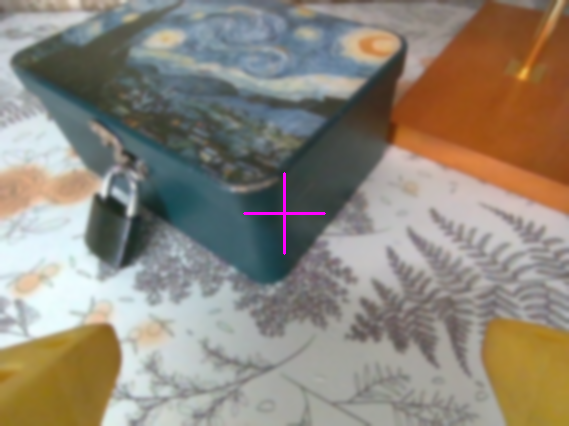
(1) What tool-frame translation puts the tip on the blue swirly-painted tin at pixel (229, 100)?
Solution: Left 0.029 meters, up 0.045 meters and forward 0.090 meters
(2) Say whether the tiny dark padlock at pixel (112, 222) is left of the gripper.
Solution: Yes
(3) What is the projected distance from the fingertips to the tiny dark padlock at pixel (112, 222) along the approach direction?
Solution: 0.088 meters
